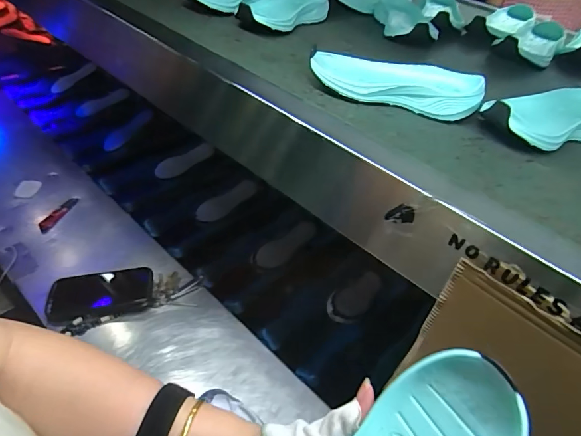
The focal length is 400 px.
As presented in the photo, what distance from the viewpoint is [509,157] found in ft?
1.299

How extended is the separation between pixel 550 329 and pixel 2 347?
15.41 inches

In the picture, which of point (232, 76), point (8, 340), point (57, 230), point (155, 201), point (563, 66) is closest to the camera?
point (8, 340)

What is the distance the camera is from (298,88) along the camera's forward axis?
0.447m

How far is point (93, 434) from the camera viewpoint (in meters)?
0.277

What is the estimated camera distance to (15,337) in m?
0.284

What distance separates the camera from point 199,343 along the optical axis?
646mm

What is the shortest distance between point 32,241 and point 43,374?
587 mm

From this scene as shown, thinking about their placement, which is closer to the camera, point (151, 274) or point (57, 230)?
point (151, 274)

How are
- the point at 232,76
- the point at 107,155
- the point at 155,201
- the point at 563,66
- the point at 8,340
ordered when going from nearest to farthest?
1. the point at 8,340
2. the point at 232,76
3. the point at 563,66
4. the point at 155,201
5. the point at 107,155

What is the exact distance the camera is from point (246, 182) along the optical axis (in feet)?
3.188

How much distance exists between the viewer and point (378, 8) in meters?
0.710

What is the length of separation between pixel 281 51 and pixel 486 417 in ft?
1.538

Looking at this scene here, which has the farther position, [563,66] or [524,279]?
[563,66]

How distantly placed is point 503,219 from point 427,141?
0.370 ft

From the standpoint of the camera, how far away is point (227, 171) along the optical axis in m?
1.013

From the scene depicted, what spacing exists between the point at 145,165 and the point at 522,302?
94.5 centimetres

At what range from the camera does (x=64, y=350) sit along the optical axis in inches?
11.69

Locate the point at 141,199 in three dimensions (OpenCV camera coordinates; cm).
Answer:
(-35.7, -4.5, 94.7)

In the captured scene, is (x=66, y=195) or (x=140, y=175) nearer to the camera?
(x=66, y=195)

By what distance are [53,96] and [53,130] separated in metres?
0.184

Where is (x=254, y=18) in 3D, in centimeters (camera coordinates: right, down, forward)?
(-5.0, -27.8, 55.2)

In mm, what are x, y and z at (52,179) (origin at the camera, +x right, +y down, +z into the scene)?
(-543, -89, 904)
